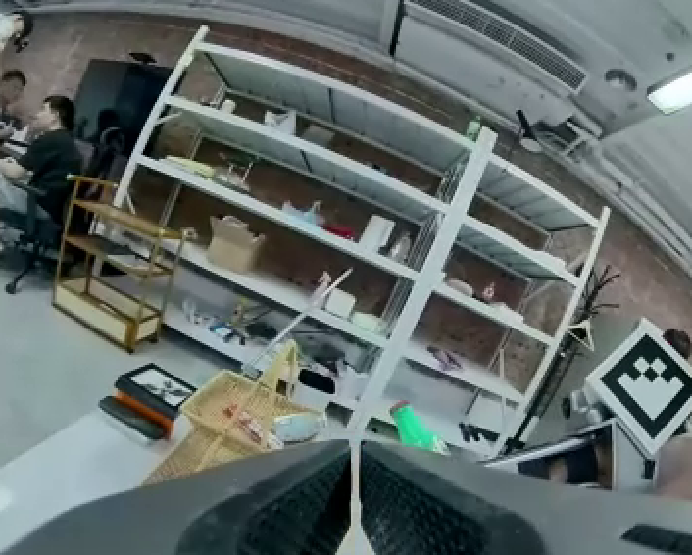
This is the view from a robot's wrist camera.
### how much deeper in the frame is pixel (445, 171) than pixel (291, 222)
About 0.53 metres further away.

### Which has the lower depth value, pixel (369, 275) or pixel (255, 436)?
Pixel (255, 436) is the nearer one.

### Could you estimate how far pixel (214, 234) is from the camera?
It's about 1.57 metres away.

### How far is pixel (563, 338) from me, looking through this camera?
1.92 metres from the camera.

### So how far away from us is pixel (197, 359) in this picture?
1.64 metres or so.

